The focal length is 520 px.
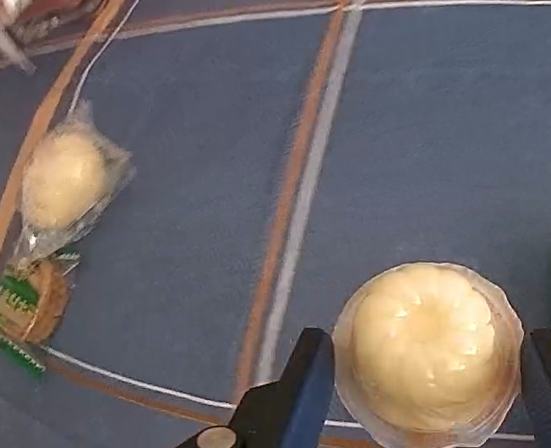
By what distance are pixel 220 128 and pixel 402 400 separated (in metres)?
0.221

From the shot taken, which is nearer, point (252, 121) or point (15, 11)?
point (252, 121)

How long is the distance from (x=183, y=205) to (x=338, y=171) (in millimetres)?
85

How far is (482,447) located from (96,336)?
0.194 metres

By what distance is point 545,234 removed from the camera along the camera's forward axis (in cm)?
19.2

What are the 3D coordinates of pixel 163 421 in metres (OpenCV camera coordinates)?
(-0.056, 0.090, 0.227)

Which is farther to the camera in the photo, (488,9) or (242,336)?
(488,9)

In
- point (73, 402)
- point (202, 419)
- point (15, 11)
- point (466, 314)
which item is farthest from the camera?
point (15, 11)

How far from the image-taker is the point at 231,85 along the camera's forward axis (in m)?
0.297

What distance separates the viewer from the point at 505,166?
211 millimetres

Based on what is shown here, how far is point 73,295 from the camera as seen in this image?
28.0cm

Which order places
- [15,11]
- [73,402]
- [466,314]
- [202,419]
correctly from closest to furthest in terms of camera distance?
1. [466,314]
2. [202,419]
3. [73,402]
4. [15,11]

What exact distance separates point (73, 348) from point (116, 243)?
62mm

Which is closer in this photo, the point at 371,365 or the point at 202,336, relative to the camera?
the point at 371,365

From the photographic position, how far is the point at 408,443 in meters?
0.106

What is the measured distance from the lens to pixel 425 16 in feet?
0.871

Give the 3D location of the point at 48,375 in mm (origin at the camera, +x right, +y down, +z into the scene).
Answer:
(-132, 83, 265)

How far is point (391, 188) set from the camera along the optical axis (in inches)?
9.02

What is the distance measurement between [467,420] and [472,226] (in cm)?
12.8

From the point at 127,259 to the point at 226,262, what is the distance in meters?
0.063

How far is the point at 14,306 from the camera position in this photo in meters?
0.268

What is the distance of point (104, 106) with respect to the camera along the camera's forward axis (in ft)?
1.109

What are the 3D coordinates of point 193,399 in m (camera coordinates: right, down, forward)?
(-0.040, 0.078, 0.226)
